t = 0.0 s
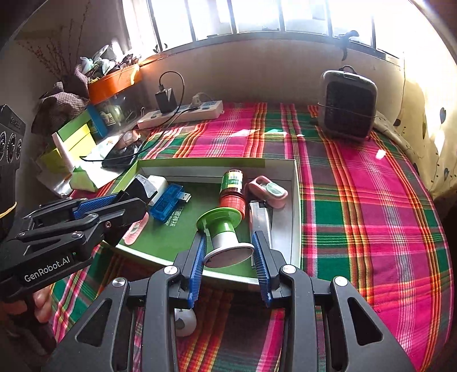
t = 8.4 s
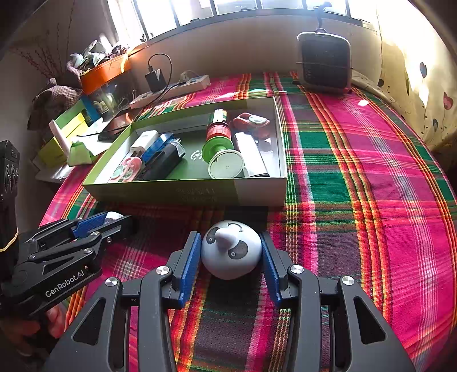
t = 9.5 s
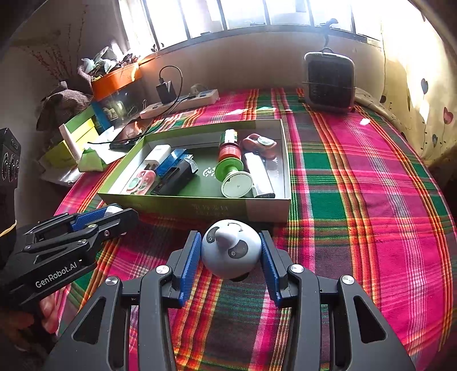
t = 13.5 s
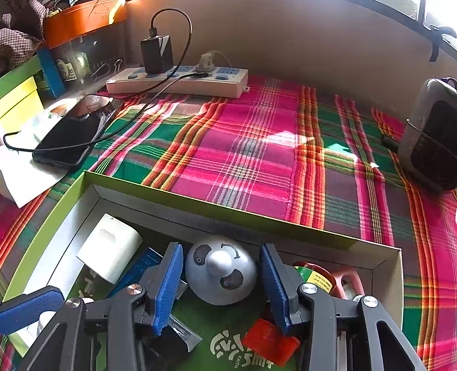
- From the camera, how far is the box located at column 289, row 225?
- 0.116 m
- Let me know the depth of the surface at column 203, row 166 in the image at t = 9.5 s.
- 0.241 m
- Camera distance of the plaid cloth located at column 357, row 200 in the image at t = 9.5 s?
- 0.155 m
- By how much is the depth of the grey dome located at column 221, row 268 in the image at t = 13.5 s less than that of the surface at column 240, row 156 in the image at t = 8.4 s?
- 0.047 m
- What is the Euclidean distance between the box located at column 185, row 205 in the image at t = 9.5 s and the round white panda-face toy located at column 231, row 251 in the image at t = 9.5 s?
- 0.080 m
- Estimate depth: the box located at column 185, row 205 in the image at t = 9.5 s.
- 0.166 m
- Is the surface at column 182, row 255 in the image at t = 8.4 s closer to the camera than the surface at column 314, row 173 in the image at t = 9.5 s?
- Yes
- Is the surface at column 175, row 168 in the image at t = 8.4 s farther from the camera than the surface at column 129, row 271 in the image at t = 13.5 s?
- Yes
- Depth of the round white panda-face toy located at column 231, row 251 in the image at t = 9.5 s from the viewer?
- 0.101 m
